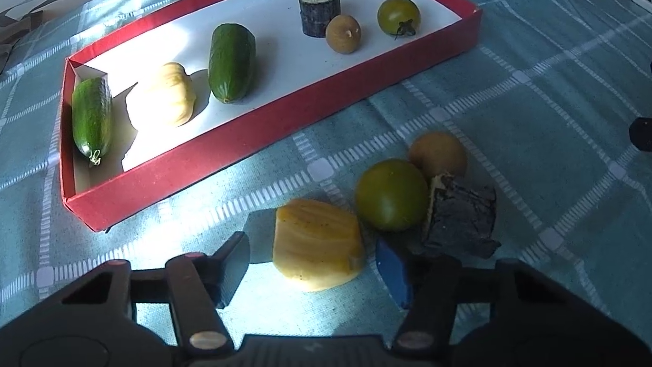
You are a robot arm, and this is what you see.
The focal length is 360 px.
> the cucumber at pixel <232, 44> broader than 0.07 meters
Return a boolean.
false
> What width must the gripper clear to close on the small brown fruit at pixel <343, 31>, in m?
0.026 meters
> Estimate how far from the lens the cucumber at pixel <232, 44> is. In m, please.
0.230 meters
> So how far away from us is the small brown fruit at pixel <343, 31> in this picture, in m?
0.250 meters
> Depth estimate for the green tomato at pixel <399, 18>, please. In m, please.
0.255 meters
